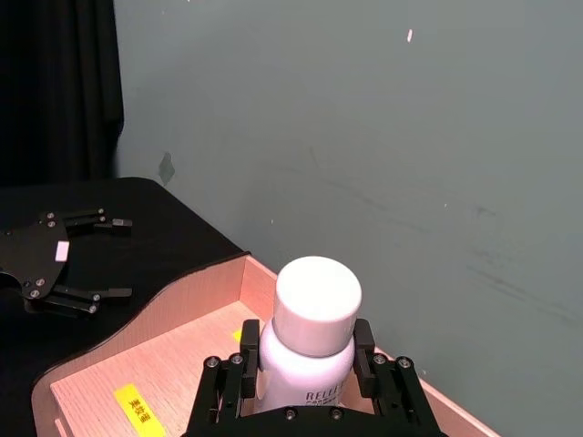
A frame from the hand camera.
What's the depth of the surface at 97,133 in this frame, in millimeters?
roughly 867 millimetres
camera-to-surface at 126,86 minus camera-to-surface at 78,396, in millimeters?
roughly 606 millimetres
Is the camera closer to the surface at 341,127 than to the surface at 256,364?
no
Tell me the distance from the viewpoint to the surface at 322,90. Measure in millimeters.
roughly 453 millimetres
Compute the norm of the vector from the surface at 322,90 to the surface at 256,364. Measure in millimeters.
roughly 385 millimetres
